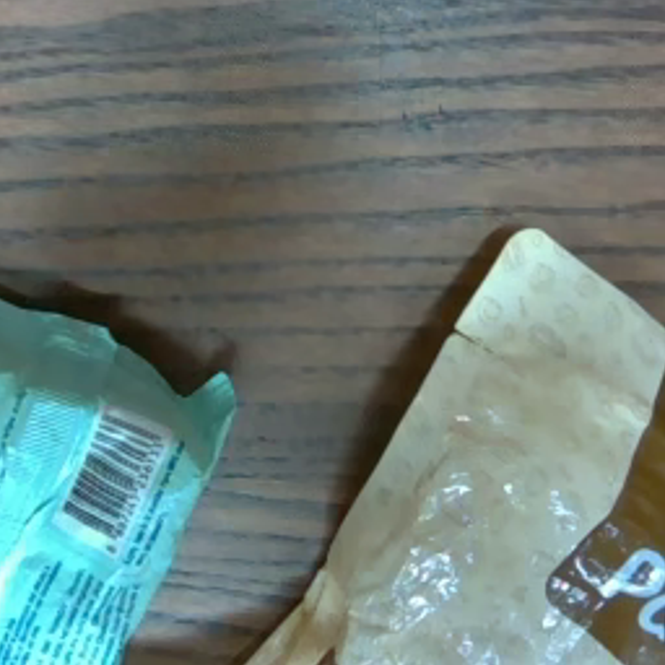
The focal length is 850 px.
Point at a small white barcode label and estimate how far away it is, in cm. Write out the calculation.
Position in the image: (133, 442)
Endpoints: (83, 542), (141, 419)
Size in the image = √((141 − 83)² + (542 − 419)²) = 136 px
Actual size ≈ 2.9 cm
Distance = focal length × actual size ÷ size in the image = 850 × 2.9 ÷ 136 = 18.1 cm
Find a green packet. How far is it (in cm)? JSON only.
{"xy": [19, 455], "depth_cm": 16.6}
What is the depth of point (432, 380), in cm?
16.6
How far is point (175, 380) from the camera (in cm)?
18.8
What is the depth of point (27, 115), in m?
0.17
